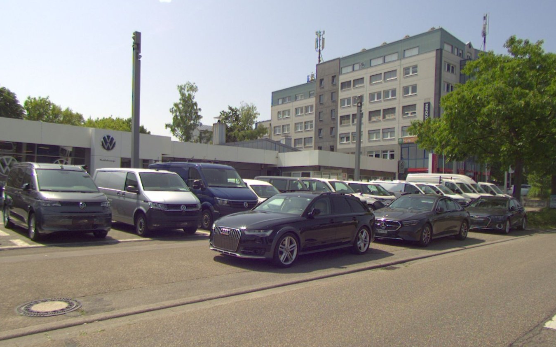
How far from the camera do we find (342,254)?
10.0 meters

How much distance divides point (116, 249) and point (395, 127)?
62542 mm

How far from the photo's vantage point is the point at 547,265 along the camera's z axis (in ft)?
32.1

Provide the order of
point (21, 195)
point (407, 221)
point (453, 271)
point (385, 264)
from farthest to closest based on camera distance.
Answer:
point (407, 221) → point (21, 195) → point (385, 264) → point (453, 271)

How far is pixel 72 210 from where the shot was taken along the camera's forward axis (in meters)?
9.36

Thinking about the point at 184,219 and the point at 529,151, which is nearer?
the point at 184,219

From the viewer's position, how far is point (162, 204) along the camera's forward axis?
444 inches

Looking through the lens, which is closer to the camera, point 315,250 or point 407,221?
point 315,250

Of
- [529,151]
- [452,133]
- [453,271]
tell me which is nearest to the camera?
[453,271]

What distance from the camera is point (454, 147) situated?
2208 centimetres

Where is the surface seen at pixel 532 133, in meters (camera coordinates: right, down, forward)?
(14.39, -2.13, 25.46)

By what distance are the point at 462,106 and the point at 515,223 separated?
5.86 meters

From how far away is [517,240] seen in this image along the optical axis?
14.8 meters

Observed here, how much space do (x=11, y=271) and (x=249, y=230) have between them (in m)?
4.27

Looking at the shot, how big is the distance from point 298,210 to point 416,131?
62.1ft

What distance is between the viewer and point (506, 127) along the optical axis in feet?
74.5

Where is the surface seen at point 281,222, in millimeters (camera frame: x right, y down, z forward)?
(54, 943, 8177)

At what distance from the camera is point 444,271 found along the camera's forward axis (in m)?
8.56

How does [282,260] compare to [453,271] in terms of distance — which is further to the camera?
[453,271]

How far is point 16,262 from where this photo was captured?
7026 millimetres

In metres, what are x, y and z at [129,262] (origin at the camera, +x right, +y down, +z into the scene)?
(-2.88, 1.65, 7.57)

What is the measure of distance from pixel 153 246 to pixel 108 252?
1.24m

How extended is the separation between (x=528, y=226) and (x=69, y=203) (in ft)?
64.4
